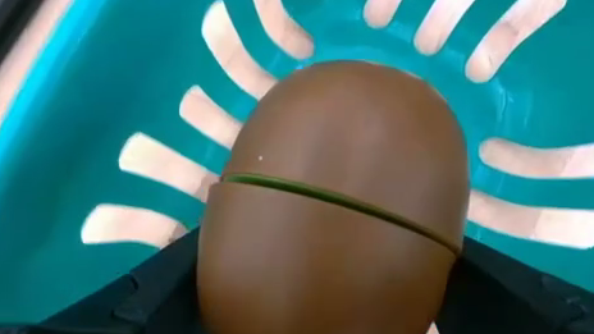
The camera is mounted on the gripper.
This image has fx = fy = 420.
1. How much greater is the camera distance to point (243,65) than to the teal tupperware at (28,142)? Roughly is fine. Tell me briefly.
Just about 8 centimeters.
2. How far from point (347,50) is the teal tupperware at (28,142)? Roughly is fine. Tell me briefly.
It comes to 14 centimeters.
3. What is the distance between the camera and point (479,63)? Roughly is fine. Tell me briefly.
The depth is 18 centimeters.
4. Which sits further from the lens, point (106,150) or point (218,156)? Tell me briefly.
It's point (218,156).
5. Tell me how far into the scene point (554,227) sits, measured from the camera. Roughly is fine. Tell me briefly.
It's about 15 centimeters away.
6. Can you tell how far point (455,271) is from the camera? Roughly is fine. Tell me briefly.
Around 9 centimeters.
